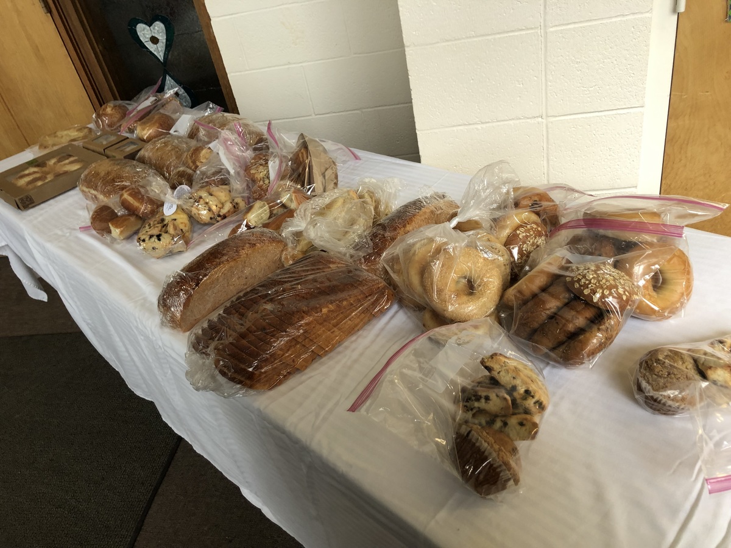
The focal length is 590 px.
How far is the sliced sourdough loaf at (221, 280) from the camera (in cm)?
118.2
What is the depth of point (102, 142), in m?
1.975
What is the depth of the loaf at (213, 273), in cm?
118.2
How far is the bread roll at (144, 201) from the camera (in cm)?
145.6
